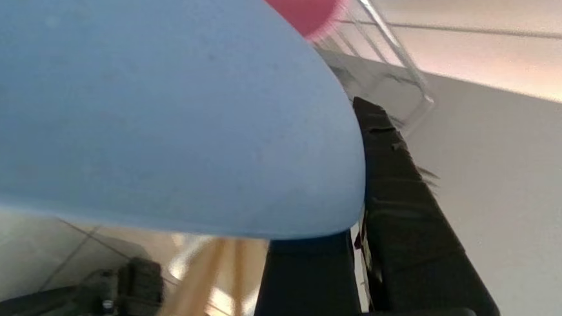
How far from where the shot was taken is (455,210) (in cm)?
26.0

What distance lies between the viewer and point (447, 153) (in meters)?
0.290

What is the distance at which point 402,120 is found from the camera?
1.121ft

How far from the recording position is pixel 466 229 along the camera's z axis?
247 mm

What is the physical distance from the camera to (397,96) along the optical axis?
35.8cm

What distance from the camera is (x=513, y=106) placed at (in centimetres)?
27.7

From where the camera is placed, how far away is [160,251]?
917 mm

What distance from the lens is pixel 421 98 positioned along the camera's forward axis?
338mm

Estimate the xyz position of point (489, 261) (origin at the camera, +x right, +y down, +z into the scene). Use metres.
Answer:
(0.114, 0.057, 0.226)
